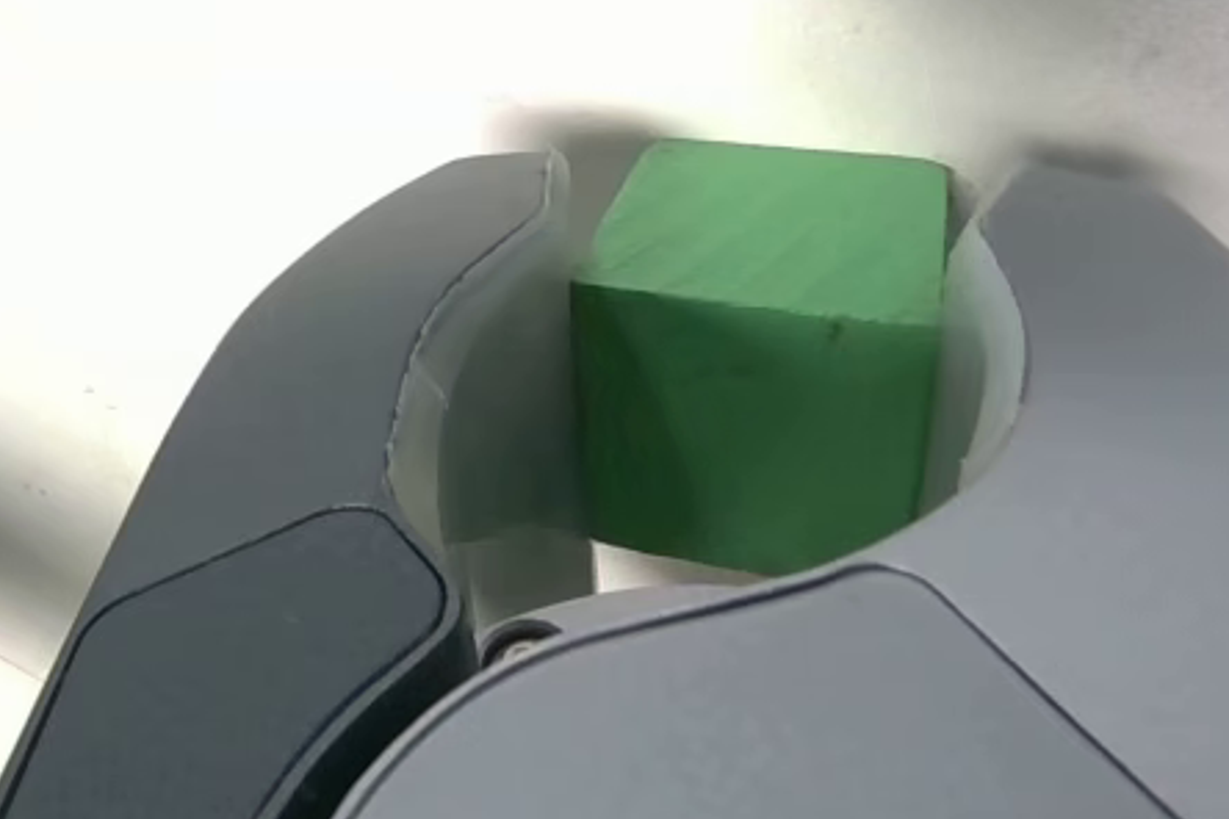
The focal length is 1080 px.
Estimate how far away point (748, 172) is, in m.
0.14
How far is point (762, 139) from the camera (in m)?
0.15
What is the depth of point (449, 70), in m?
0.16
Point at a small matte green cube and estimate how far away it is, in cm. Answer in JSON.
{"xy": [757, 283], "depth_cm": 11.7}
